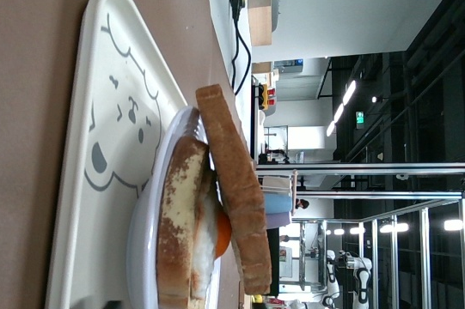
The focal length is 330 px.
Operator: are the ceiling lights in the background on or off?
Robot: they're on, showing up as bright white strips against the dark ceiling.
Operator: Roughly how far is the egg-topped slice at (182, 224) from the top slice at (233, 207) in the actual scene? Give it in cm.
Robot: approx. 2.8 centimeters
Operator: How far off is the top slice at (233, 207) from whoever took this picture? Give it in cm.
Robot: approx. 17.7 centimeters
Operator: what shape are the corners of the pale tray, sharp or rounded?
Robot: the tray's corners look rounded.
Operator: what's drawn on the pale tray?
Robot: there's a simple cartoon animal face drawn in dark lines.
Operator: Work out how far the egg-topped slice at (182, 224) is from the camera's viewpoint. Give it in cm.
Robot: approx. 17.5 centimeters
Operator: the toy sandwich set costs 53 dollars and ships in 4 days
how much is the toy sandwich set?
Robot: 53 dollars
